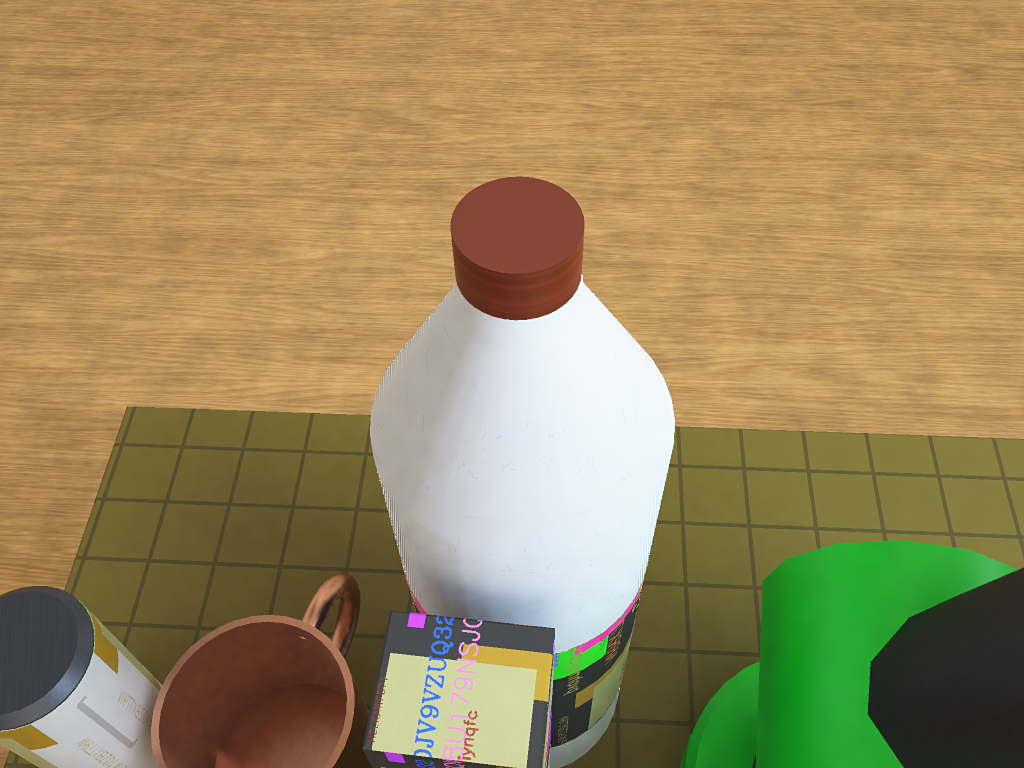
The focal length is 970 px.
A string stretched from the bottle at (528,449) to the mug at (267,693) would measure 11 inches.
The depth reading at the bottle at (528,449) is 9 inches.
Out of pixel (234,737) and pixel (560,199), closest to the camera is pixel (560,199).
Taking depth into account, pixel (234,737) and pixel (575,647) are 8 inches apart.
